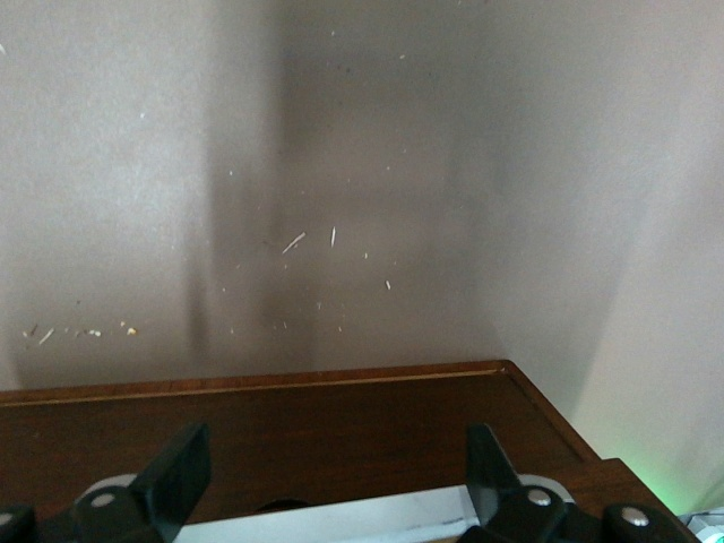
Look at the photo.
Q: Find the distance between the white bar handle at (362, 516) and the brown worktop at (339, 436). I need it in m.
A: Around 0.085 m.
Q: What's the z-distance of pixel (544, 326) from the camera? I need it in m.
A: 0.320 m or so.
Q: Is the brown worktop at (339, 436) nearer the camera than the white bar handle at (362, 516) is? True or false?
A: False
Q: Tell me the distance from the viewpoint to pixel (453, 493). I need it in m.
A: 0.167 m from the camera.
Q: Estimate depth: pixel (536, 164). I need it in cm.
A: Close to 26.5 cm.
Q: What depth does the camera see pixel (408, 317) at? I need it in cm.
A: 28.8 cm, roughly.
